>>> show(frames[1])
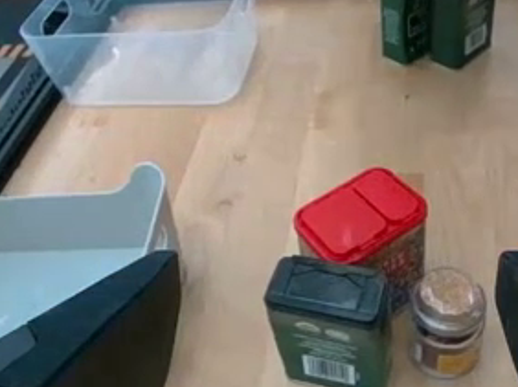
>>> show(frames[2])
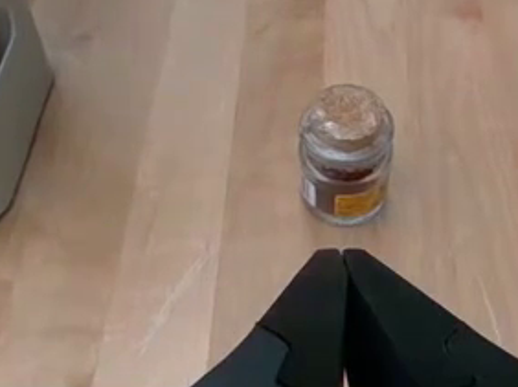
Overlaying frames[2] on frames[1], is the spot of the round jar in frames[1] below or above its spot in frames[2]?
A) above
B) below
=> B) below
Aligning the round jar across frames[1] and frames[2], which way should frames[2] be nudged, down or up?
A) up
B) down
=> B) down
